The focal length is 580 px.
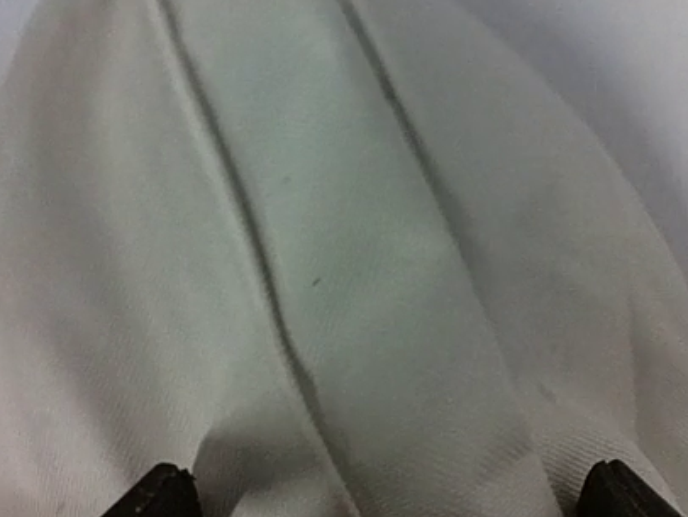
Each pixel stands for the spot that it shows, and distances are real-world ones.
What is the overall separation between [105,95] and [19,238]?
4.9 centimetres

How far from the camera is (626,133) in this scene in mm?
182

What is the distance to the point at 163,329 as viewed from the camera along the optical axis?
131 millimetres

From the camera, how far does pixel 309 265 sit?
0.118 m

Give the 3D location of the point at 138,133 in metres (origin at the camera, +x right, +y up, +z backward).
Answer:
(-0.056, 0.033, -0.148)

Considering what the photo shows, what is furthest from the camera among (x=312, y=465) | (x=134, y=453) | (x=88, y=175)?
(x=88, y=175)

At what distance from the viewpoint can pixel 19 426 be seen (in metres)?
0.141

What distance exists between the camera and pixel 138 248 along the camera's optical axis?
139 mm

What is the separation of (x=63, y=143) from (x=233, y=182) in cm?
6.8

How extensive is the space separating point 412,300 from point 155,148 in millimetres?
79

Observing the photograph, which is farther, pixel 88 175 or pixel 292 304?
pixel 88 175

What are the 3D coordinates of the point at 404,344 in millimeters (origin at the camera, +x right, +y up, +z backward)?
(11, -16, -107)

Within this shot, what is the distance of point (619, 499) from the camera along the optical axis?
0.079 metres

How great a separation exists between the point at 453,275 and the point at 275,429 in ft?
0.147

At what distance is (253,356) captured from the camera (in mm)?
116

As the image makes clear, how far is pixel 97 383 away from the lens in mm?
132

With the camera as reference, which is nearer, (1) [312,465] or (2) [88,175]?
(1) [312,465]

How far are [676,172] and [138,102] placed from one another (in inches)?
6.74

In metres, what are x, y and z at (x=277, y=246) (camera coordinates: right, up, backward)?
(-0.014, 0.002, -0.122)

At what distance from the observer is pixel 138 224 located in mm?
141

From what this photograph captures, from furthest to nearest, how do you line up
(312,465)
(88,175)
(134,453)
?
(88,175)
(134,453)
(312,465)

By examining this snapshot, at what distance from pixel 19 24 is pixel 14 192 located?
0.327m
